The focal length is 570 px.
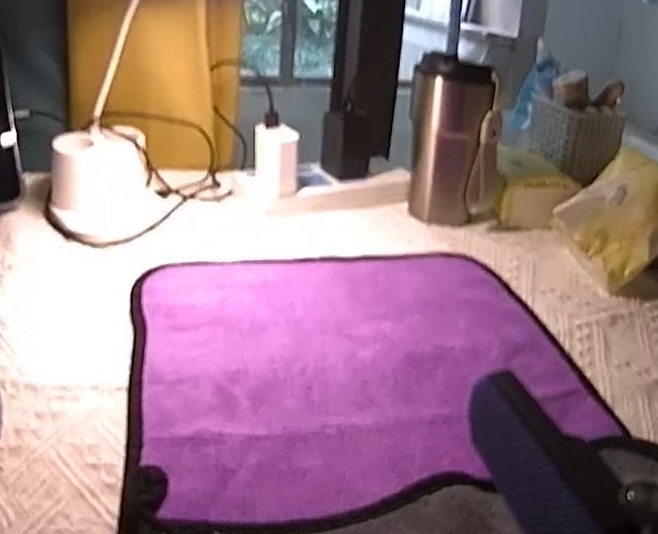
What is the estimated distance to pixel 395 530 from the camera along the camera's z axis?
23.2 centimetres

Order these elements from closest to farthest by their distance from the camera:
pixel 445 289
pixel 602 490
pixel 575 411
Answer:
pixel 602 490 → pixel 575 411 → pixel 445 289

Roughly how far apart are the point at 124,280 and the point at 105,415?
5.64 inches

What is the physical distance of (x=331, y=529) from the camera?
23.9cm

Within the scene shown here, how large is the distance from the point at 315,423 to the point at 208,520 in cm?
8.9

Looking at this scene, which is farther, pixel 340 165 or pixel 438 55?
pixel 340 165

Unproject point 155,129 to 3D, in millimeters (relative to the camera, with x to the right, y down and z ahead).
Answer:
(-169, -135, 526)

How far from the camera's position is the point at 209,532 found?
22.8cm

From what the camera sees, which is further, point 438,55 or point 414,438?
point 438,55

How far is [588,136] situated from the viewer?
605 mm

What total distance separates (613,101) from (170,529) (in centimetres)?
66.7

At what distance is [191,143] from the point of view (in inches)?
21.64

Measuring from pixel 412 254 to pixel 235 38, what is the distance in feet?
0.89

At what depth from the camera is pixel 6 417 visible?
270mm

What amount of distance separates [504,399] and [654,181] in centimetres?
42.6

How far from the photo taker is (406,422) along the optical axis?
1.039 ft

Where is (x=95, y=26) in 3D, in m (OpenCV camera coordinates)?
(-0.212, -0.223, 0.457)

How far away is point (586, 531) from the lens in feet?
0.24

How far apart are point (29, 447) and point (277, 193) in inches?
13.17

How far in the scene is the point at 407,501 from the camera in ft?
0.81

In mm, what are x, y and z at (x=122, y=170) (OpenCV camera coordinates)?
(-187, -88, 485)

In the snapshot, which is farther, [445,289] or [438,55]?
[438,55]

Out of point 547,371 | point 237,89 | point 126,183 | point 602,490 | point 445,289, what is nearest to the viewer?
point 602,490
